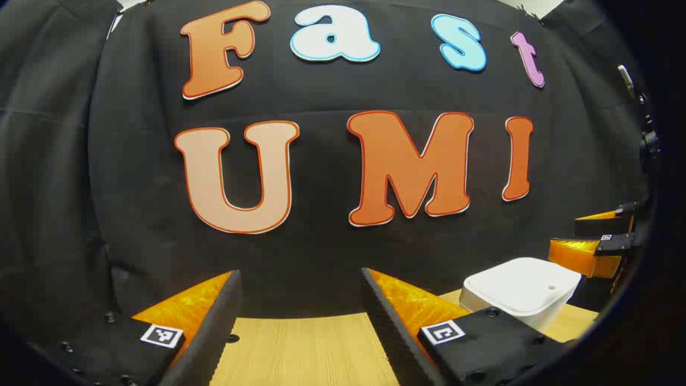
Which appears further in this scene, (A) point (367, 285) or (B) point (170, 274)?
(B) point (170, 274)

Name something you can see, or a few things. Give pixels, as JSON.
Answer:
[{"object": "bin", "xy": [523, 291]}]

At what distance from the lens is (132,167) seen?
41.1cm

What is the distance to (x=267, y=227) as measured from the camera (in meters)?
0.51

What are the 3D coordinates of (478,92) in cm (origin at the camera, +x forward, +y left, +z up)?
(50.2, -36.7, 27.3)

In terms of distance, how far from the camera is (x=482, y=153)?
54.2cm

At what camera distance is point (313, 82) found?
47.1 cm

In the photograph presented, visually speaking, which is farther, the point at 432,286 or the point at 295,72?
the point at 432,286

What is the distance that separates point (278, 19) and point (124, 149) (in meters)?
0.54

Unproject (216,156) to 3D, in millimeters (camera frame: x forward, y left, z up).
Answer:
(465, 274, 87)

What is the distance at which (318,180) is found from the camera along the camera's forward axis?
514mm

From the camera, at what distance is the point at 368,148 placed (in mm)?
517

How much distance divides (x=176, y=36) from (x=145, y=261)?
2.292ft

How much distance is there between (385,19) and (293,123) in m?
0.42

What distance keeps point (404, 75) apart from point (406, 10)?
0.25 meters

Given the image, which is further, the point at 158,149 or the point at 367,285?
the point at 158,149

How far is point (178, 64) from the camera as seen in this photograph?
1.348ft

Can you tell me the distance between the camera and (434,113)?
53.4 centimetres
